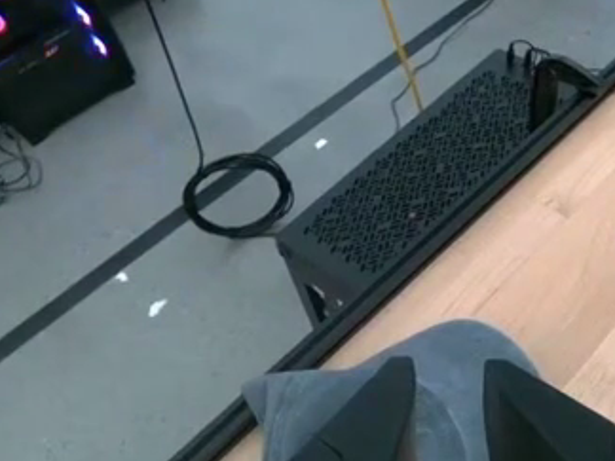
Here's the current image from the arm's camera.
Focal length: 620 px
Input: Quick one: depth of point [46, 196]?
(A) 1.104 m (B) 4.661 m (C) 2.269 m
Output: (C)
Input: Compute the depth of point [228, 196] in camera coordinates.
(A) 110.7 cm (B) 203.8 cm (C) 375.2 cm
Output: (B)
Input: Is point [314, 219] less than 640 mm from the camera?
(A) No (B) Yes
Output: (A)
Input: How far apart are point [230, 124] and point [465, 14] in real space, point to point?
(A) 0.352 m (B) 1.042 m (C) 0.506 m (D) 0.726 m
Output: (B)
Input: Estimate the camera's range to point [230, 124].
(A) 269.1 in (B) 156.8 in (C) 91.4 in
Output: (C)
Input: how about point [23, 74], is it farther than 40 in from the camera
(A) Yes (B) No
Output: (A)
